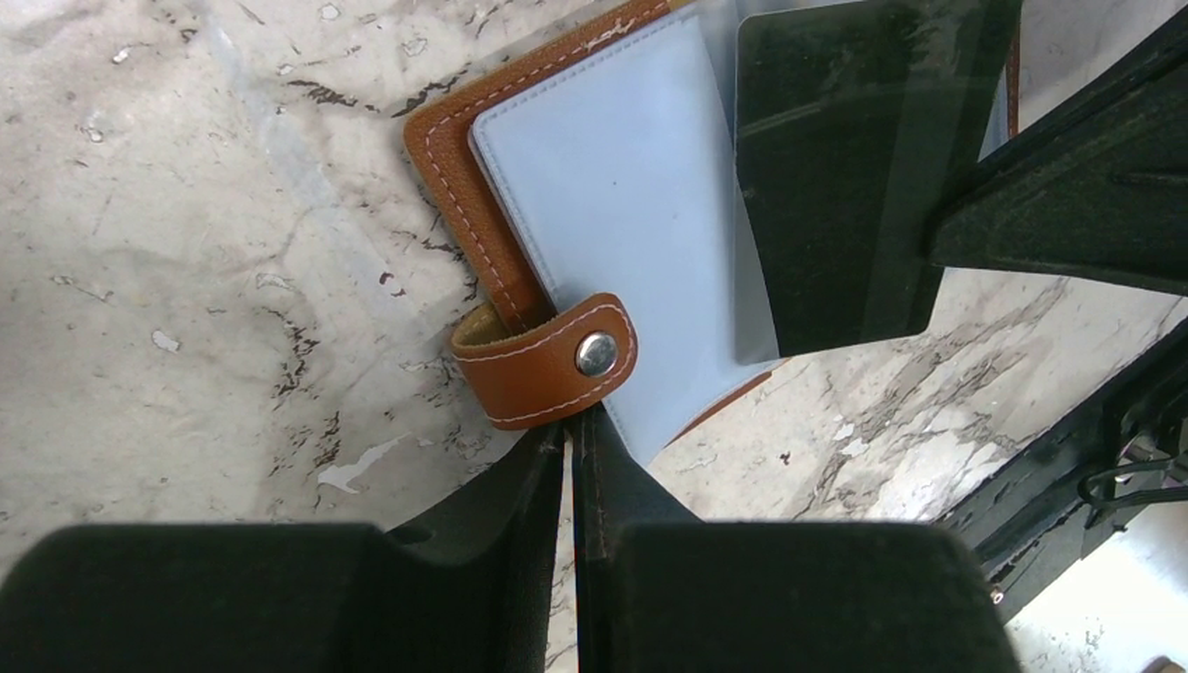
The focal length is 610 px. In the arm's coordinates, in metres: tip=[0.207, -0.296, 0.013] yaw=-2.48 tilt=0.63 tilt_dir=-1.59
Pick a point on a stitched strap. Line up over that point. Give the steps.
Stitched strap: pixel (530, 384)
Going straight down, the gripper lands at: (564, 413)
Gap right in the picture ≈ -0.015 m
Gap up in the picture ≈ 0.019 m
Picture right, in the arm's axes = (cos(yaw), sin(yaw)) = (cos(-2.48), sin(-2.48)) = (-0.789, -0.614)
Picture up, in the arm's axes = (-sin(yaw), cos(yaw)) = (0.614, -0.789)
Move = gap right · picture right + gap up · picture up = -0.015 · (-0.789, -0.614) + 0.019 · (0.614, -0.789) = (0.024, -0.006) m
New position = tip + move = (0.207, -0.296) + (0.024, -0.006) = (0.231, -0.302) m
Length of the move = √(0.024² + (-0.006)²) = 0.025 m
Lined up to begin with (within 0.02 m)? 0.025 ≥ 0.02, so no
